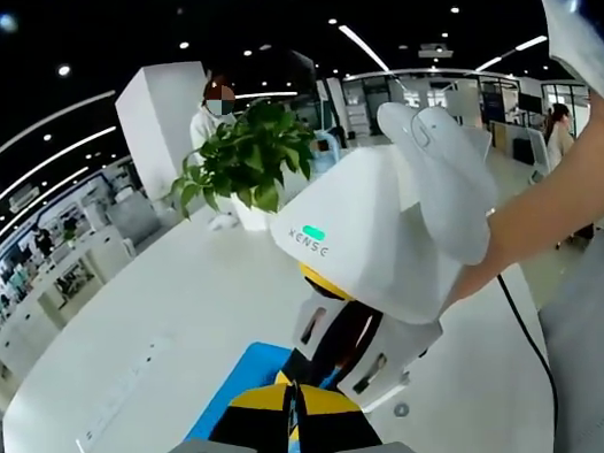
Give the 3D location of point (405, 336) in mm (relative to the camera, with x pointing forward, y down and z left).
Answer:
(121, 60, -60)

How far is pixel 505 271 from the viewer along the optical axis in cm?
30.6

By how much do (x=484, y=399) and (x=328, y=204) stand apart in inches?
10.63

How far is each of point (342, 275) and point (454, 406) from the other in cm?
23.2

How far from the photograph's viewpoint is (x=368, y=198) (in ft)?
0.32

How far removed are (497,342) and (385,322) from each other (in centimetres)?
23.8

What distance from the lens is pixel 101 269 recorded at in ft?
5.50

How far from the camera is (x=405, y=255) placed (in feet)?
0.29

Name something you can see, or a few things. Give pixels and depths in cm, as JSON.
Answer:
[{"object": "potted plant", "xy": [247, 159], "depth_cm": 50.4}, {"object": "container", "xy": [247, 365], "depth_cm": 24.0}]

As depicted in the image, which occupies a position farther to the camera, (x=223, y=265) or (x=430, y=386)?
(x=223, y=265)

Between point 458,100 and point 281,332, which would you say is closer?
point 281,332

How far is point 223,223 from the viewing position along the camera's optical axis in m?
0.79

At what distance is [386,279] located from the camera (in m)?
0.09

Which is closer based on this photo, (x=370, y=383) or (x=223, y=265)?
(x=370, y=383)

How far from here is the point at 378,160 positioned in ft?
0.33

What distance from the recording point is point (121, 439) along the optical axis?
177 millimetres

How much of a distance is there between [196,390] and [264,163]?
1.532 ft

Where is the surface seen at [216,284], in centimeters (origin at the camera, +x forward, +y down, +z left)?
(49.1, 12.0, 18.3)
